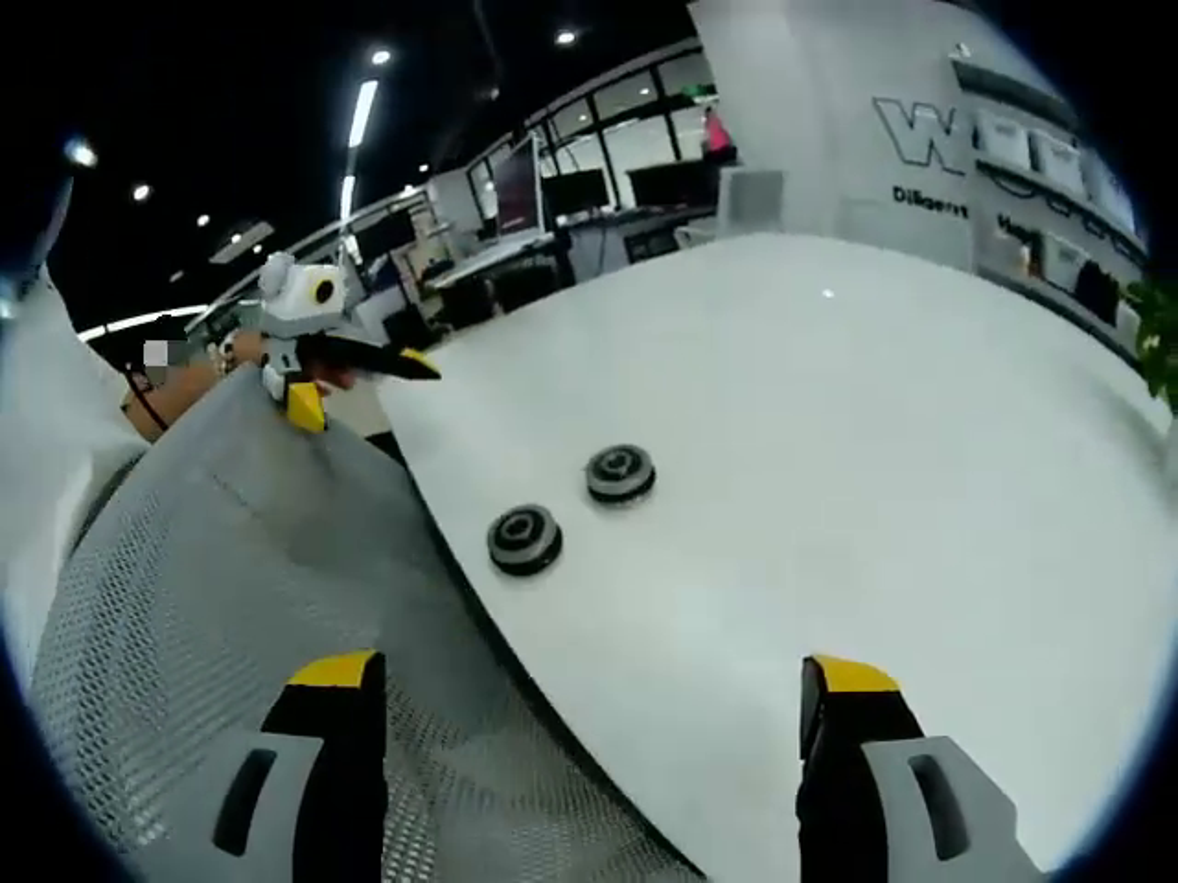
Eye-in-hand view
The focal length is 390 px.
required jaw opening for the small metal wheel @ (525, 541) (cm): 4
